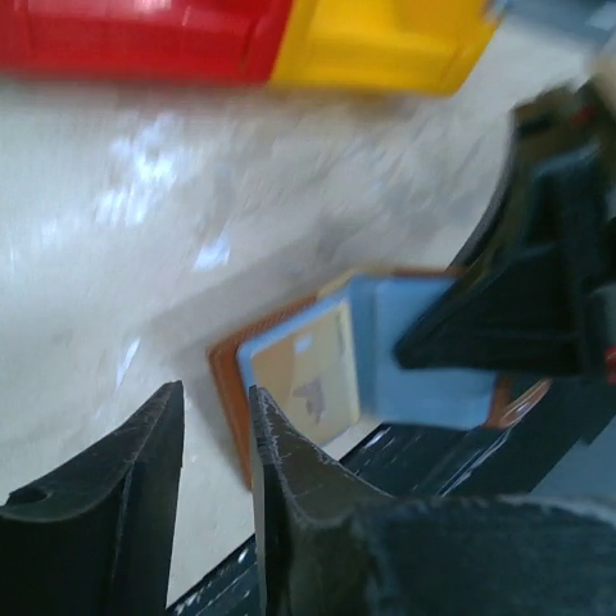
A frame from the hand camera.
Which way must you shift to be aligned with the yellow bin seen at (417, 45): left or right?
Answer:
Right
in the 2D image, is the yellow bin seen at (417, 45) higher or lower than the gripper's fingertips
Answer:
Higher
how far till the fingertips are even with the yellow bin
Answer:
7.3 in
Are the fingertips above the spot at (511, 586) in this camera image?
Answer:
Yes
